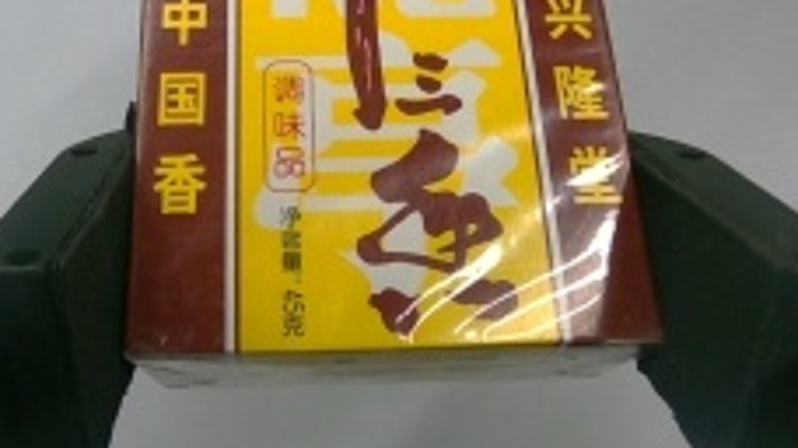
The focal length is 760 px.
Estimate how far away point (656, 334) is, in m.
0.078
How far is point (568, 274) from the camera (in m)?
0.079
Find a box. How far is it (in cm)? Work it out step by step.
Position in the image: (383, 64)
Endpoints: (141, 94), (617, 94)
Apparent size = 617 - 141 = 476 px
Physical size: about 5.3 cm
Distance = focal length * physical size / apparent size = 760 * 5.3 / 476 = 8.5 cm
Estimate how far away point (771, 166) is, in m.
0.197
